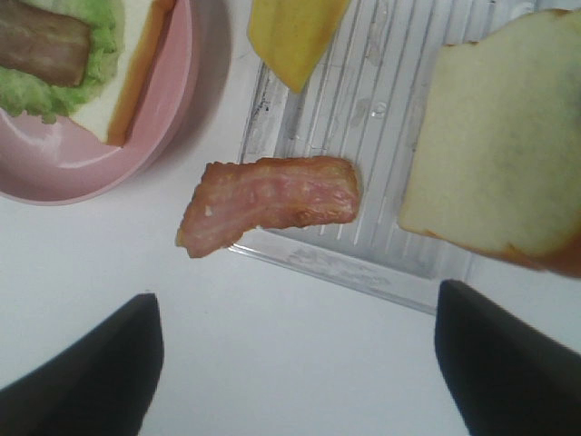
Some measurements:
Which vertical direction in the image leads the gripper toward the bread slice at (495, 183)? up
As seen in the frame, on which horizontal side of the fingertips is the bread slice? right
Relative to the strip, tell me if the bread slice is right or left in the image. right
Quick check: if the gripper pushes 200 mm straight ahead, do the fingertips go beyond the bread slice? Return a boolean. True
